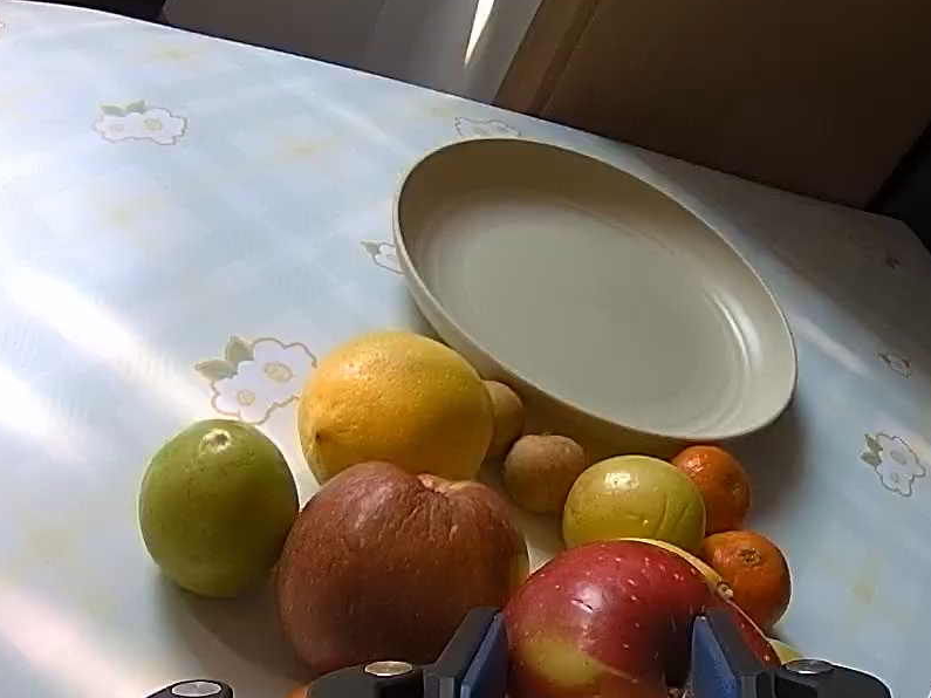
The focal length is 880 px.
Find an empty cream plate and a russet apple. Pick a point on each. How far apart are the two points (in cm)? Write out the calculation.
Empty cream plate: pixel (589, 298), depth ≈ 38.8 cm
Russet apple: pixel (402, 567), depth ≈ 18.8 cm
Gap across the image ≈ 9.6 cm
Depth gap = 38.8 − 18.8 = 20.0 cm
Distance = √(gap across the image² + depth gap²) = √(9.6² + 20.0²) = 22.2 cm
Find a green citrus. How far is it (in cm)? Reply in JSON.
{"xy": [218, 510], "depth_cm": 19.6}
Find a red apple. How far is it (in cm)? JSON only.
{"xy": [611, 662], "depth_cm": 14.1}
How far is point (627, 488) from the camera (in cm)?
26.3
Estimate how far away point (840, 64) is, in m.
0.580
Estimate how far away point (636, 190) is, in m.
0.443
